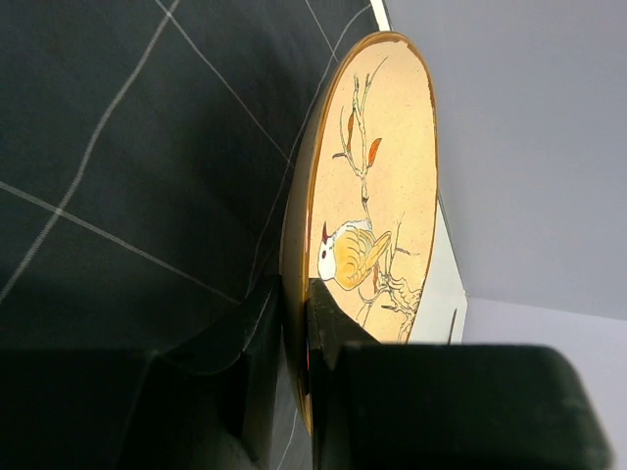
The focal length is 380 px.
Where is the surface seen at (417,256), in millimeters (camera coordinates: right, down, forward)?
(79, 11, 278)

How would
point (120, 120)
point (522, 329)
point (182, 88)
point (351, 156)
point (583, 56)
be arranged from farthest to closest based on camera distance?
1. point (522, 329)
2. point (583, 56)
3. point (351, 156)
4. point (182, 88)
5. point (120, 120)

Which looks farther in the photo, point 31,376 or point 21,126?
point 21,126

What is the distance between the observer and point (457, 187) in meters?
0.613

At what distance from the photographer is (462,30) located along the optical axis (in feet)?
1.232

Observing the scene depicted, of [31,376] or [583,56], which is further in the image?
[583,56]

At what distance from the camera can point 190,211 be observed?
0.530 ft

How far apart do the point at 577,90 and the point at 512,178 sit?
170 millimetres

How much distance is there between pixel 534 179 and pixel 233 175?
50.0 centimetres

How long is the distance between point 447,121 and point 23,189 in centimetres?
48.6

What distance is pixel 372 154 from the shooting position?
0.201m

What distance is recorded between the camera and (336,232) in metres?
0.177

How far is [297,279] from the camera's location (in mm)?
120

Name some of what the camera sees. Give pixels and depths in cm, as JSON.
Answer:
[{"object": "plate", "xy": [377, 176], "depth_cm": 21.3}]

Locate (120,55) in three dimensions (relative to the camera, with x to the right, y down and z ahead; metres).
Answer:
(-0.065, -0.064, 0.130)

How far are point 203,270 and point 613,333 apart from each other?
3.346 ft

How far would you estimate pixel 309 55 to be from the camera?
0.764 ft

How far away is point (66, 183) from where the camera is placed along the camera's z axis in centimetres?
11.7
